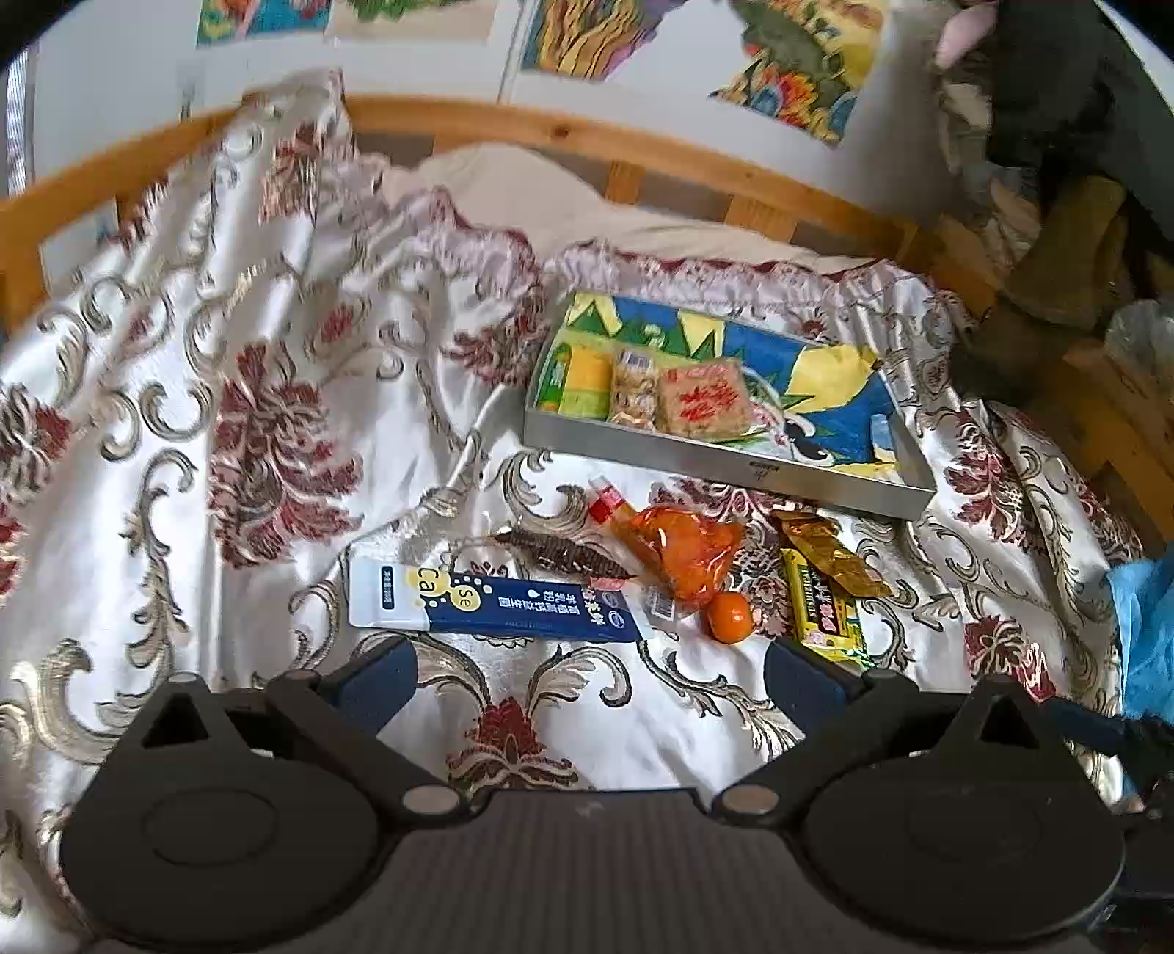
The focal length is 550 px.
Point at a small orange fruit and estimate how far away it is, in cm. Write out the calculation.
Position in the image: (729, 617)
Edges: (720, 592), (737, 642)
Span in pixels = √((737 − 720)² + (642 − 592)²) = 53 px
True span ≈ 3.4 cm
Distance = focal length × true span / span in pixels = 550 × 3.4 / 53 = 35.3 cm
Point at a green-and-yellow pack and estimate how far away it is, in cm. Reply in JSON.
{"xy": [575, 375], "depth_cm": 49.1}
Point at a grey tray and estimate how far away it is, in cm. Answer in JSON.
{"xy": [734, 463], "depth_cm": 39.9}
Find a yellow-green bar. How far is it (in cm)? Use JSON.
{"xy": [822, 610], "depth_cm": 34.8}
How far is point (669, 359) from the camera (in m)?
0.53
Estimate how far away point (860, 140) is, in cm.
67.4
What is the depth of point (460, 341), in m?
0.49
